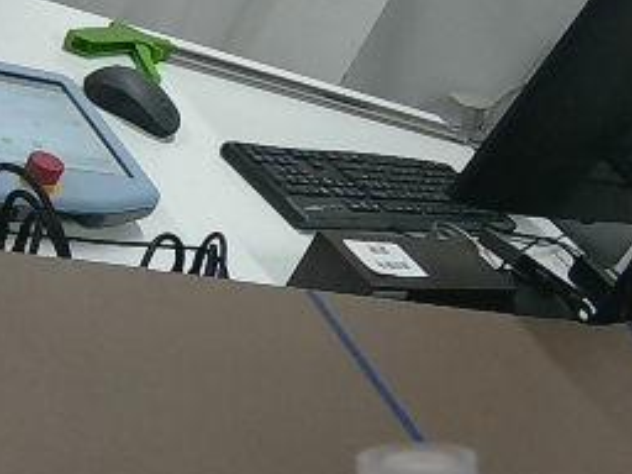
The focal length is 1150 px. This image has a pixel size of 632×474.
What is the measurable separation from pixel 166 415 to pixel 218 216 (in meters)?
0.50

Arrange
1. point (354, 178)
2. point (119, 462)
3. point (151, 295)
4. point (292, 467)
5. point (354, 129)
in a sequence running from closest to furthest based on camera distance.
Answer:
1. point (119, 462)
2. point (292, 467)
3. point (151, 295)
4. point (354, 178)
5. point (354, 129)

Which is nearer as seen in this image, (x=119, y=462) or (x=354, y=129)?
(x=119, y=462)

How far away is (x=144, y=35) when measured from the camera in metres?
1.37

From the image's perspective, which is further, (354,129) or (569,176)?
(354,129)

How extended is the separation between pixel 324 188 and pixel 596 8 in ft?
1.29

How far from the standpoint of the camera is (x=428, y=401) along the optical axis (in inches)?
29.90

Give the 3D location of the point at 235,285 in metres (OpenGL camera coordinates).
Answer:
(-0.053, -0.031, -0.759)

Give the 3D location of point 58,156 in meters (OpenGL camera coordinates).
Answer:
(-0.215, 0.067, -0.957)

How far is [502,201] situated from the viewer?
1082 mm

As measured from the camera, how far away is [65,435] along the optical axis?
1.808 ft

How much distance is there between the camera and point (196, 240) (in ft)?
3.37

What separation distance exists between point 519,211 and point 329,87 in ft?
1.76

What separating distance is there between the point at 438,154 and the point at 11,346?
1119 millimetres

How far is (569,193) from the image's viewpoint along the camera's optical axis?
113.9 centimetres

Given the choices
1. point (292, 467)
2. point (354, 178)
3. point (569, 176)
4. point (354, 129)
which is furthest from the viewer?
point (354, 129)

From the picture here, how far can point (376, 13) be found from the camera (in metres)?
2.38

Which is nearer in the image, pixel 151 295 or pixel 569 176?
pixel 151 295

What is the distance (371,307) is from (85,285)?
0.801 feet

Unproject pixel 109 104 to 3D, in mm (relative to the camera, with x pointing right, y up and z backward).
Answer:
(-211, 135, -1170)

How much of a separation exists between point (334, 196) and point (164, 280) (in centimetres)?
54.0

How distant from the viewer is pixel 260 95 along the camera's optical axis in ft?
4.78

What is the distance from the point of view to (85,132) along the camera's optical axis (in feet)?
3.37
